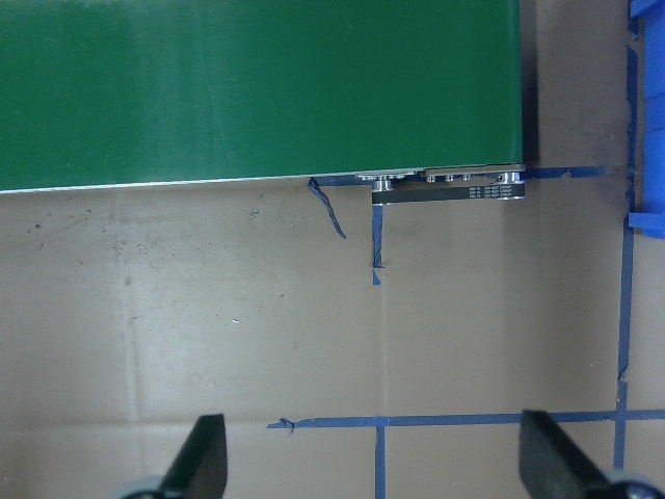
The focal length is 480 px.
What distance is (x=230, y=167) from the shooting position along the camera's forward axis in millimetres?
387

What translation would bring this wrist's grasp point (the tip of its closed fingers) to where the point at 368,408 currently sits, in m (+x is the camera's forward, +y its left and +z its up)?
(0.322, -0.022, -0.100)

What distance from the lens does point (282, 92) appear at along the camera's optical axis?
382 millimetres

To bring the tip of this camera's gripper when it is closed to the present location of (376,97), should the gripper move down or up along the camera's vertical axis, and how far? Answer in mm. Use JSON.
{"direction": "up", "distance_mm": 177}

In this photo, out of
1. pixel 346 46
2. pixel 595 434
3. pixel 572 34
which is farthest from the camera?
pixel 595 434

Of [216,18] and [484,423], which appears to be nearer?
[216,18]

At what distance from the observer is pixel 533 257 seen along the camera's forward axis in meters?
0.46

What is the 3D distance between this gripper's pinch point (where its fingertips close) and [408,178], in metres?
0.27

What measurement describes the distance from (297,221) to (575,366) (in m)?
0.31

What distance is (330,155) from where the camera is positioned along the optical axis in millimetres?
385

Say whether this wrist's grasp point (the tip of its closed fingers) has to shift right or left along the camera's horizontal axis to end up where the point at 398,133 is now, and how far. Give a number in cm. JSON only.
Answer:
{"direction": "right", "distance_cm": 3.9}

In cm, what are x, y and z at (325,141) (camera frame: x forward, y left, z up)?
(38.4, 0.7, 8.6)

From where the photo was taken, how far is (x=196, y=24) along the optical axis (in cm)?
37.8

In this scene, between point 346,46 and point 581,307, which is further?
point 581,307

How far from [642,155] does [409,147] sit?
0.24 metres

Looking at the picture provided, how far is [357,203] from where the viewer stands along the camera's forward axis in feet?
1.51

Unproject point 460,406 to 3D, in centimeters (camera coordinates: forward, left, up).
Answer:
(48.0, -12.5, -15.6)

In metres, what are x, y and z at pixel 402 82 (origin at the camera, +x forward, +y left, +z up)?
(0.379, -0.053, 0.131)

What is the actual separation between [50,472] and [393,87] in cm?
50.7

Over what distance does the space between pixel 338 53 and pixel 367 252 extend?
0.592 ft

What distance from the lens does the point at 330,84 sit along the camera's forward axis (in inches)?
14.97

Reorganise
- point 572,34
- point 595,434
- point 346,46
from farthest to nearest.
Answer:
point 595,434 > point 572,34 > point 346,46

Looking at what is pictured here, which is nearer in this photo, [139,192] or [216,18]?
[216,18]

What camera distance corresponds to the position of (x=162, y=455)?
49.2 centimetres

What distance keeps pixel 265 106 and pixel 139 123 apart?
10.2 cm

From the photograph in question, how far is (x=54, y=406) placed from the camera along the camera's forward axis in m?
0.49

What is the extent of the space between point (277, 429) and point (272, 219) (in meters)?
0.21
